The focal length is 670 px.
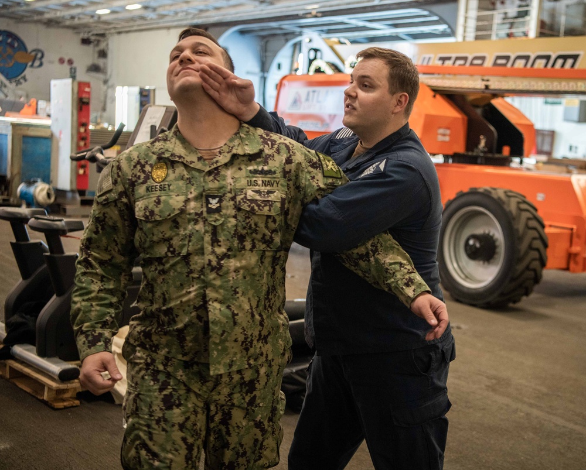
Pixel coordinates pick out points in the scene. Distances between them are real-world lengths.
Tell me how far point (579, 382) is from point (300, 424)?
9.39 feet

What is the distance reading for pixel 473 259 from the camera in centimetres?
627

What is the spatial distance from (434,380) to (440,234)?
4911 mm

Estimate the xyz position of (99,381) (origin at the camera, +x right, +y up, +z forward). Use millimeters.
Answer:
(-453, -344, 1568)

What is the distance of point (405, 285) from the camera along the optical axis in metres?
1.71

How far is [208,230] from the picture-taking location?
5.28ft

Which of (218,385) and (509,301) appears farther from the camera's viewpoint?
(509,301)

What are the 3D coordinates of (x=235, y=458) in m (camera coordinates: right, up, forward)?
(-0.14, -0.54, 1.63)

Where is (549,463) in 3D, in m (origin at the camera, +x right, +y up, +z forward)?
(1.23, -1.09, 3.21)

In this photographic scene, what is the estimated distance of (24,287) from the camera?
3.98m

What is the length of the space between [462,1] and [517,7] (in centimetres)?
125

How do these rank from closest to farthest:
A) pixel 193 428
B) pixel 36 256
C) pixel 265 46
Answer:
pixel 193 428
pixel 36 256
pixel 265 46

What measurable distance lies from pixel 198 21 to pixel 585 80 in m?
15.9

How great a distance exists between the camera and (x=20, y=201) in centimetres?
1072

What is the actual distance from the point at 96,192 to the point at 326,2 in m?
14.4

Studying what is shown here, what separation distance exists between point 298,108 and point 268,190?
22.1 ft

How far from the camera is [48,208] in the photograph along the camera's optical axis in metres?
10.7

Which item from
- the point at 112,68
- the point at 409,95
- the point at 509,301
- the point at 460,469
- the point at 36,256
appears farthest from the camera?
the point at 112,68

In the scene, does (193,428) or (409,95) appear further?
(409,95)

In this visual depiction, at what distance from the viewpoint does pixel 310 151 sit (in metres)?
1.83

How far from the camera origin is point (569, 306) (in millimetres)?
6434

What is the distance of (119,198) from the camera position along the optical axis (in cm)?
165

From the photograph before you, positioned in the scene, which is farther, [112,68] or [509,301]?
[112,68]
